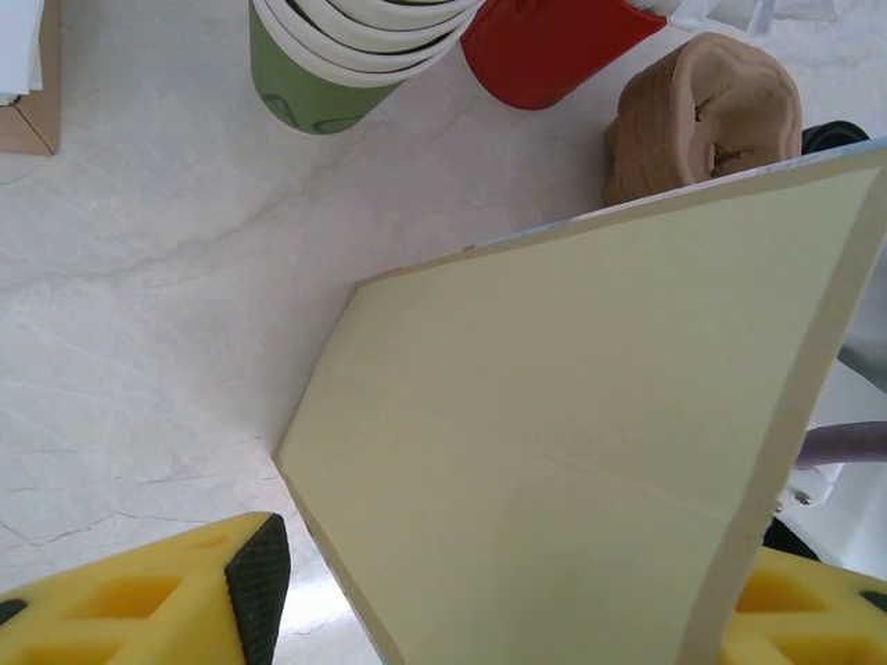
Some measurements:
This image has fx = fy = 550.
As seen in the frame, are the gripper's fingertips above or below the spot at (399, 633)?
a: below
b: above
b
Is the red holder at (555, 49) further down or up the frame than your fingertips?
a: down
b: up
b
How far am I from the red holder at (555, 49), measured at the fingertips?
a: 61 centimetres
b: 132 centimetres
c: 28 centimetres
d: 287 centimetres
c
